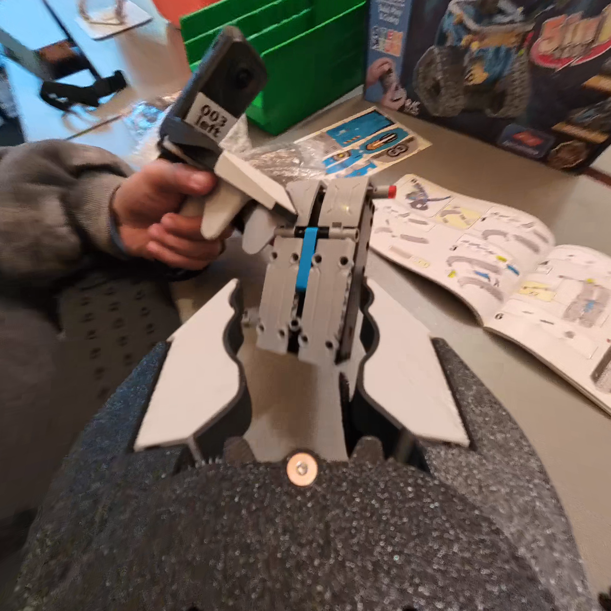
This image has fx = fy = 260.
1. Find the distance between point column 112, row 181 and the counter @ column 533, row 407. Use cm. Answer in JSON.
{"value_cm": 41.6}
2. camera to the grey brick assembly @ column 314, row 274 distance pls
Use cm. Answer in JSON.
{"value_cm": 14.9}
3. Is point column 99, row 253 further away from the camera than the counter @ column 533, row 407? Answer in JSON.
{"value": true}
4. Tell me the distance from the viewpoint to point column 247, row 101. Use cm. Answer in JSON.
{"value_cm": 23.3}
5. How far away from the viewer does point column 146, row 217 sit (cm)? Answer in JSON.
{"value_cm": 22.7}
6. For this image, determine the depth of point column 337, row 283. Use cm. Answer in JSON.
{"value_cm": 14.3}
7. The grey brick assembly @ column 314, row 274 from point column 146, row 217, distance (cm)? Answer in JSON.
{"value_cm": 17.6}
